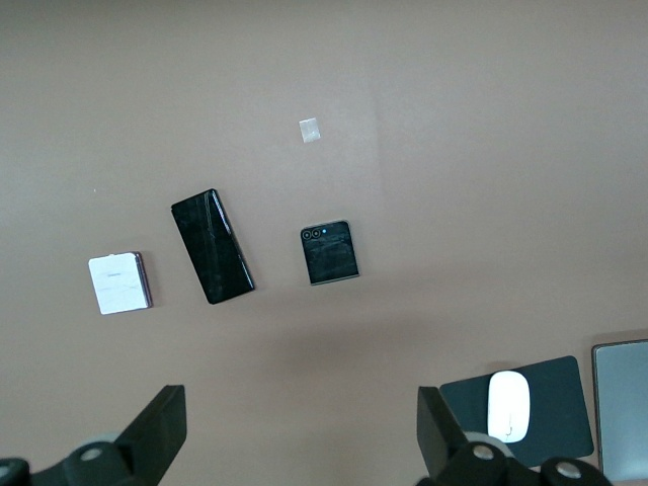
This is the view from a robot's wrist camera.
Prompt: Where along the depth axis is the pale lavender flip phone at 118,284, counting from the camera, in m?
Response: Around 0.577 metres

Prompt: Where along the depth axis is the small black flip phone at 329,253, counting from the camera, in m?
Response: Around 0.567 metres

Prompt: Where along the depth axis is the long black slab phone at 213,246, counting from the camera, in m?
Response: Around 0.572 metres

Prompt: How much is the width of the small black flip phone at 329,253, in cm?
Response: Around 7.0 centimetres

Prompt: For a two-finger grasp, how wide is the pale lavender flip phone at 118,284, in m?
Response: Around 0.079 metres

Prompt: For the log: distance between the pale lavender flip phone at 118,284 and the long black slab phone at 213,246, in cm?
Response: Around 15.2 centimetres

